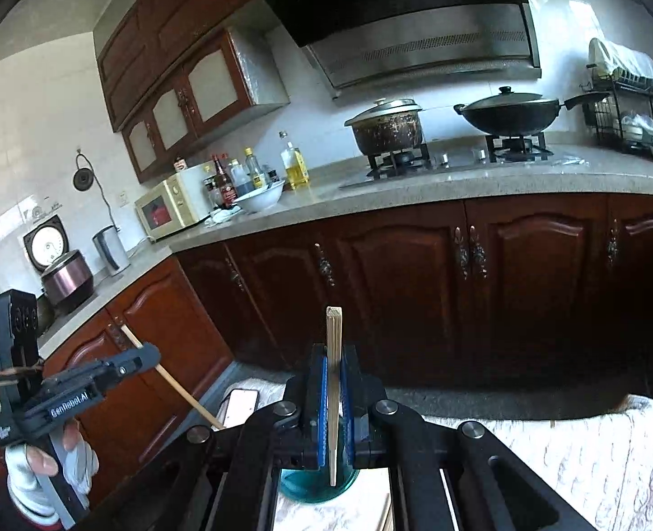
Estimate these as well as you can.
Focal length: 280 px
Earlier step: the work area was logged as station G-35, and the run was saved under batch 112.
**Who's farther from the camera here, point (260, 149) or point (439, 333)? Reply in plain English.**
Depth comparison of point (260, 149) and point (439, 333): the farther is point (260, 149).

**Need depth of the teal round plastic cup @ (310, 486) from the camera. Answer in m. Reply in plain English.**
The scene depth at the teal round plastic cup @ (310, 486) is 0.248 m.

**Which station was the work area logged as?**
Station G-35

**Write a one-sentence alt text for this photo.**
A tilted view of a kitchen with dark wooden cabinets and pans on a stove, with black robotic grippers in the foreground.

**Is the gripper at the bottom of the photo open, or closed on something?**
It is closed on a thin, pale wooden stick.

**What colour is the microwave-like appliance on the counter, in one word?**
Cream

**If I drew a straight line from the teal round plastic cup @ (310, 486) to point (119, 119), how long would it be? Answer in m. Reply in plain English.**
The vector from the teal round plastic cup @ (310, 486) to point (119, 119) has a length of 1.902 m.

